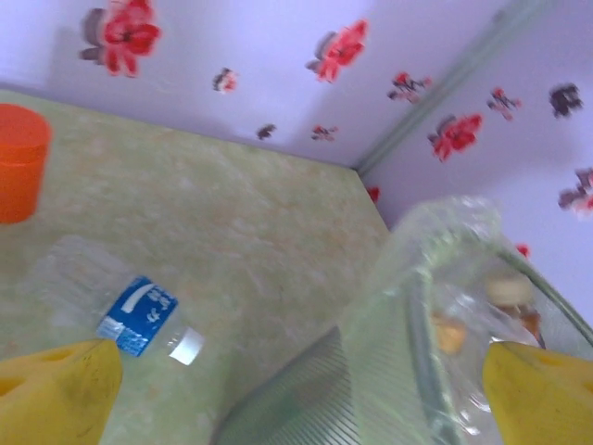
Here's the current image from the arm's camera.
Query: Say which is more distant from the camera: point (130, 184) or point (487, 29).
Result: Looking at point (130, 184) and point (487, 29), the one further back is point (487, 29).
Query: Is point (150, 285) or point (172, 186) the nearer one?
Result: Of point (150, 285) and point (172, 186), the one in front from the camera's view is point (150, 285).
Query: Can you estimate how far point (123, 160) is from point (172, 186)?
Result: Between point (172, 186) and point (123, 160), the distance is 7.1 cm.
